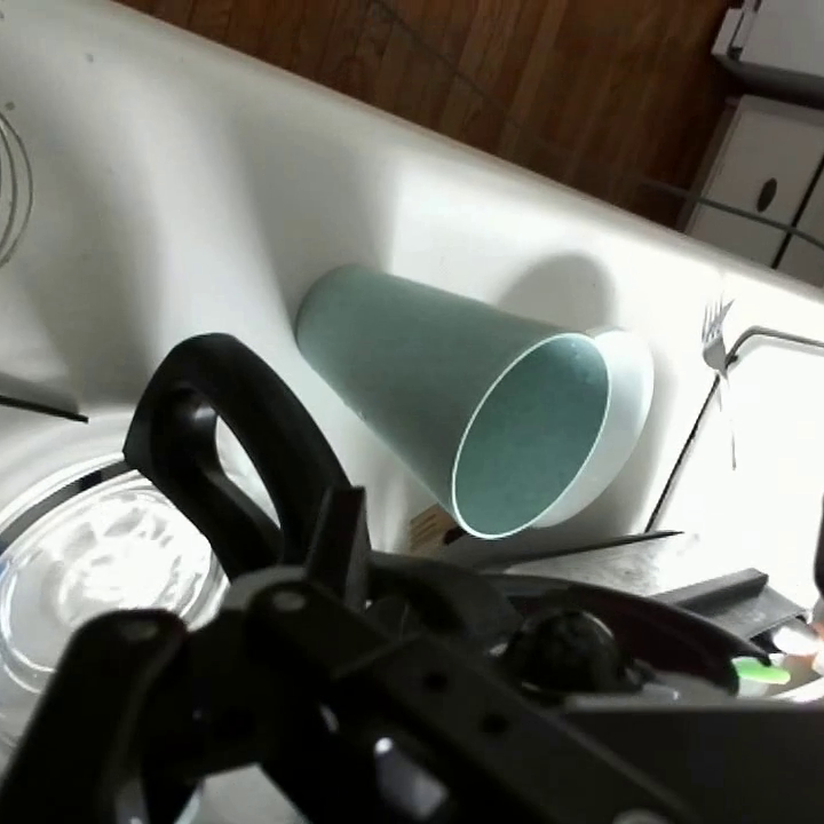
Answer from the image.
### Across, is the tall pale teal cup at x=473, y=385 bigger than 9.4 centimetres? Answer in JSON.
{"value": false}

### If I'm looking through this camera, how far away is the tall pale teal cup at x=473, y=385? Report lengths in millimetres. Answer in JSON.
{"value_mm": 299}

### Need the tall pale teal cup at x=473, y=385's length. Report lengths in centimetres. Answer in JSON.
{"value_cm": 12.9}

